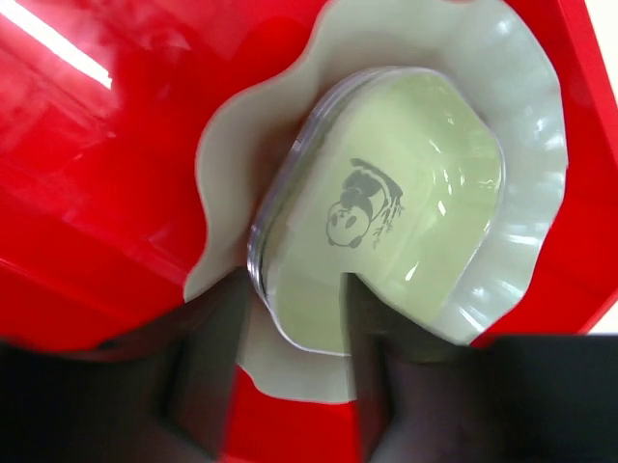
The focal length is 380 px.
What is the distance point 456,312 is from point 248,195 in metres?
0.17

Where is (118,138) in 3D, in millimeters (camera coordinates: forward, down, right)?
(185, -48, -94)

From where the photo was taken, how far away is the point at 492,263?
25.1 centimetres

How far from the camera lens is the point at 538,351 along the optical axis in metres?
0.03

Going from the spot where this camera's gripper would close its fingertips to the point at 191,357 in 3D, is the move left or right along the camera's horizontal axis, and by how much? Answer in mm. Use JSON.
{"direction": "left", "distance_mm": 20}

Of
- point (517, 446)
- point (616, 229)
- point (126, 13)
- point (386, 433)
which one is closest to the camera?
point (517, 446)

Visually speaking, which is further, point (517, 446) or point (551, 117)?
point (551, 117)

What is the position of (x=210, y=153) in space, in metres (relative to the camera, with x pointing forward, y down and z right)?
(0.146, -0.031, -0.038)

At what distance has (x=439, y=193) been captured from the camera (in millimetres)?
238

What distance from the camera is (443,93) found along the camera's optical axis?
18.5cm

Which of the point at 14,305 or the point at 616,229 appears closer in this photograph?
the point at 14,305

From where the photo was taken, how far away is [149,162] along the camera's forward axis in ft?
0.64

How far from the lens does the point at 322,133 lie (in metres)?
0.16

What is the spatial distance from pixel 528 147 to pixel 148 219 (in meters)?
0.22

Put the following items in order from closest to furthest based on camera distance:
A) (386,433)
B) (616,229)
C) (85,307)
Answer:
1. (386,433)
2. (85,307)
3. (616,229)

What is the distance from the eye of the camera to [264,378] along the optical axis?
200 mm

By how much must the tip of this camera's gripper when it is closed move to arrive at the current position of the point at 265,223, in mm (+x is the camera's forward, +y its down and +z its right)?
(23, -22, -14)

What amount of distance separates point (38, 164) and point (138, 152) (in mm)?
44

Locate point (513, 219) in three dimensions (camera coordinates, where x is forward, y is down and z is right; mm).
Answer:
(239, -10, 129)

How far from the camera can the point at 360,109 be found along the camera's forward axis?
16.2cm

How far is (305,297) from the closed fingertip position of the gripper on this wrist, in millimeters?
64

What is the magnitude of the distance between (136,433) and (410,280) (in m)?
0.21

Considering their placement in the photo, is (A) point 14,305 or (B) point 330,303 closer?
(A) point 14,305

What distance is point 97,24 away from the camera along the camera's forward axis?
16.5 centimetres

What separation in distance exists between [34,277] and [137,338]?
0.15 metres

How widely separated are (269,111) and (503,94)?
128 millimetres

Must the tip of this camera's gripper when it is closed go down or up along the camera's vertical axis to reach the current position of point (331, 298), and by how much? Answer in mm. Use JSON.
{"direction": "down", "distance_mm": 21}
